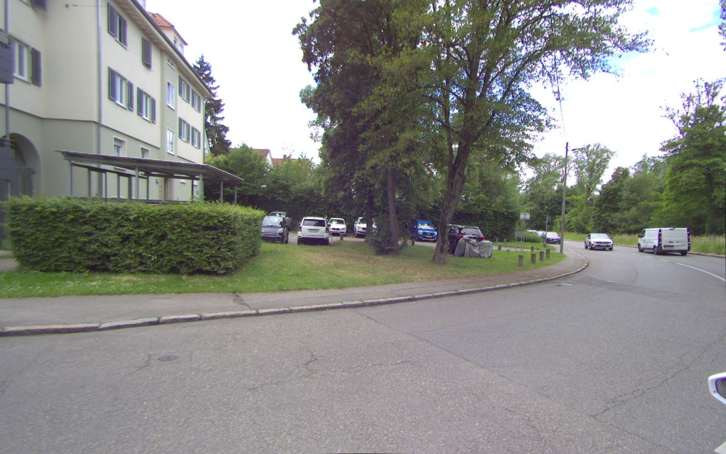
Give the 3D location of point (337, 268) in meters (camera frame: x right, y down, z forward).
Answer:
(-0.93, 1.19, 12.05)

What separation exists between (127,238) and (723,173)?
4842 cm

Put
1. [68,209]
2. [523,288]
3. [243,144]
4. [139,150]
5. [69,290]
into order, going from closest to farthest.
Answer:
[69,290]
[68,209]
[523,288]
[139,150]
[243,144]

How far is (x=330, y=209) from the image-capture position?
117 feet

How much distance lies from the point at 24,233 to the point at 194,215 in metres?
3.69

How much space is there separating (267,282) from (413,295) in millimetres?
3519

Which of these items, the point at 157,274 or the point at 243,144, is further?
the point at 243,144

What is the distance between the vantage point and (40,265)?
8.60 metres

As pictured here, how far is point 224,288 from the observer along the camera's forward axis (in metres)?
8.09

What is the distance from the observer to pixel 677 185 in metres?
39.7

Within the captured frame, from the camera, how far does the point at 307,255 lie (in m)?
14.4

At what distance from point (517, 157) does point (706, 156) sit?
3638cm

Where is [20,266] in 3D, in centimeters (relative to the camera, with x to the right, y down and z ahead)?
(-828, 85, 892)

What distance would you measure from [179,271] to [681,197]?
47.3 m

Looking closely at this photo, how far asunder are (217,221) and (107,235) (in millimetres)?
2430

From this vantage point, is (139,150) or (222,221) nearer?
(222,221)

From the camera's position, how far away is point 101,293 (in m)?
6.99

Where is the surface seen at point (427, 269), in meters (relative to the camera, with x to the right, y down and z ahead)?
(2.08, 1.31, 12.58)

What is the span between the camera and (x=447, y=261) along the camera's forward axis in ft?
51.7

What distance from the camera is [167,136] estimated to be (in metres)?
24.5

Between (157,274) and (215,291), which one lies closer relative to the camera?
(215,291)

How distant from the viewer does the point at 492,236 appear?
36.1m

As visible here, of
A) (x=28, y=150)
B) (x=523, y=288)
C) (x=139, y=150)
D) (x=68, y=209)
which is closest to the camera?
(x=68, y=209)
